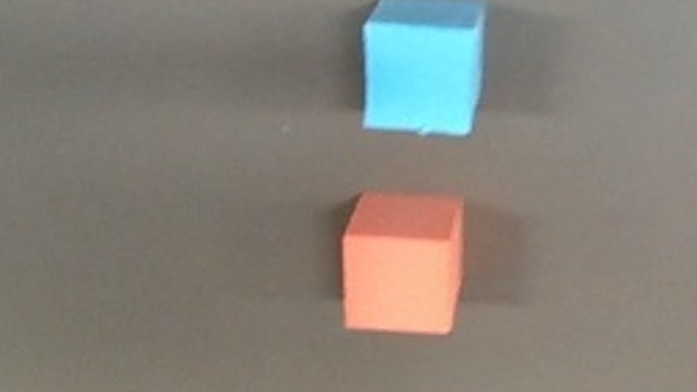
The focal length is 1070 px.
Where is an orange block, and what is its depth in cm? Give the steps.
Location: (404, 237)
Opposite edges: (398, 329), (406, 194)
Size in the image = √((406 - 398)² + (329 - 194)²) = 135 px
Real size ≈ 8.0 cm
Depth = focal length · real size / size in the image = 1070 · 8.0 / 135 = 63.4 cm
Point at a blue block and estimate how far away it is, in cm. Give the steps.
Location: (423, 42)
Opposite edges: (366, 60), (481, 69)
Size in the image = √((481 - 366)² + (69 - 60)²) = 115 px
Real size ≈ 6.2 cm
Depth = focal length · real size / size in the image = 1070 · 6.2 / 115 = 57.7 cm
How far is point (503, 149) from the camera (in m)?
0.643
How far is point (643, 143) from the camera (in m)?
0.632
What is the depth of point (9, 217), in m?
0.693
